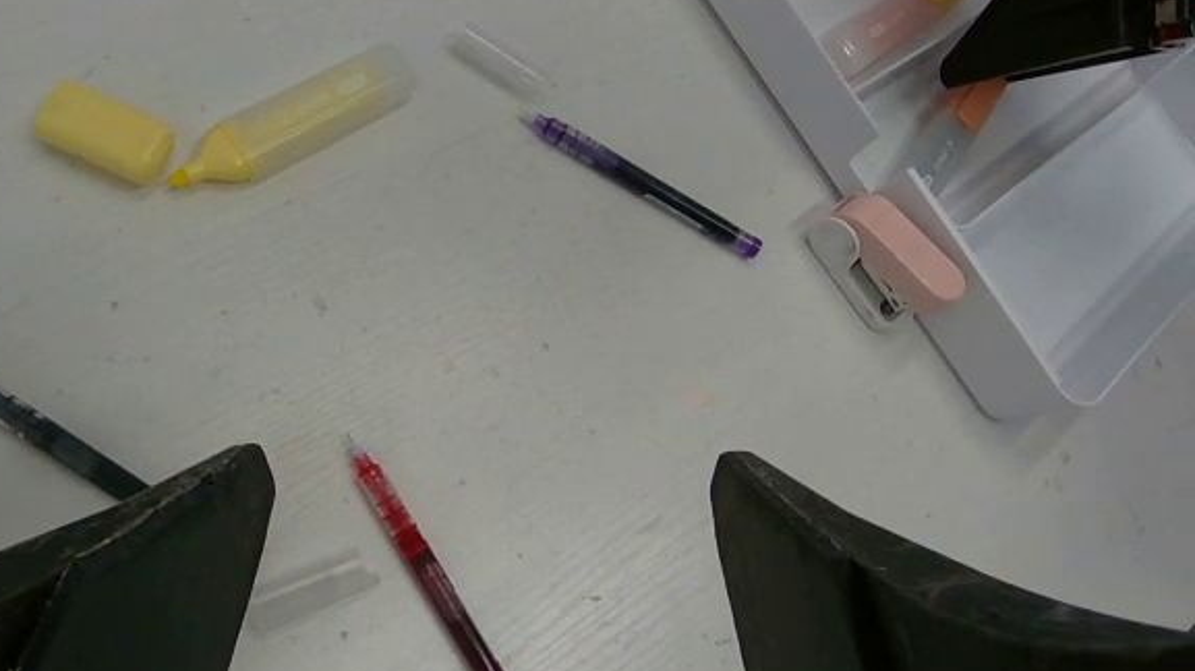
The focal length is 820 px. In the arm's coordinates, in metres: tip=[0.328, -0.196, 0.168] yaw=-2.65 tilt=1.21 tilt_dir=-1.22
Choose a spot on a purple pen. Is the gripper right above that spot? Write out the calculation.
Purple pen: pixel (554, 131)
Where the gripper would land: (361, 544)
Gap right in the picture ~ 0.069 m
Gap up in the picture ~ 0.173 m
Picture right, in the arm's axes = (cos(yaw), sin(yaw)) = (cos(-2.65), sin(-2.65)) = (-0.882, -0.472)
Picture up, in the arm's axes = (-sin(yaw), cos(yaw)) = (0.472, -0.882)
Move = gap right * picture right + gap up * picture up = 0.069 * (-0.882, -0.472) + 0.173 * (0.472, -0.882) = (0.021, -0.185) m
New position = tip + move = (0.328, -0.196) + (0.021, -0.185) = (0.349, -0.381) m
Length of the move = sqrt(0.021**2 + (-0.185)**2) = 0.186 m
Lined up (within 0.02 m)? 0.186 >= 0.02, so no
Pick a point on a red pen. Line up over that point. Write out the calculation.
Red pen: pixel (429, 574)
Where the gripper would land: (361, 544)
Gap right in the picture ~ 0.023 m
Gap up in the picture ~ -0.010 m
Picture right, in the arm's axes = (cos(yaw), sin(yaw)) = (cos(-2.65), sin(-2.65)) = (-0.882, -0.472)
Picture up, in the arm's axes = (-sin(yaw), cos(yaw)) = (0.472, -0.882)
Move = gap right * picture right + gap up * picture up = 0.023 * (-0.882, -0.472) + (-0.010) * (0.472, -0.882) = (-0.025, -0.002) m
New position = tip + move = (0.328, -0.196) + (-0.025, -0.002) = (0.303, -0.198) m
Length of the move = sqrt((-0.025)**2 + (-0.002)**2) = 0.025 m
Lined up before the move (within 0.02 m)? 0.025 >= 0.02, so no
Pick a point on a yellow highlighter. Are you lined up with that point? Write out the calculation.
Yellow highlighter: pixel (305, 119)
Where the gripper would land: (361, 544)
Gap right in the picture ~ -0.033 m
Gap up in the picture ~ 0.155 m
Picture right, in the arm's axes = (cos(yaw), sin(yaw)) = (cos(-2.65), sin(-2.65)) = (-0.882, -0.472)
Picture up, in the arm's axes = (-sin(yaw), cos(yaw)) = (0.472, -0.882)
Move = gap right * picture right + gap up * picture up = -0.033 * (-0.882, -0.472) + 0.155 * (0.472, -0.882) = (0.102, -0.121) m
New position = tip + move = (0.328, -0.196) + (0.102, -0.121) = (0.430, -0.317) m
Length of the move = sqrt(0.102**2 + (-0.121)**2) = 0.158 m
Lined up (within 0.02 m)? 0.158 >= 0.02, so no
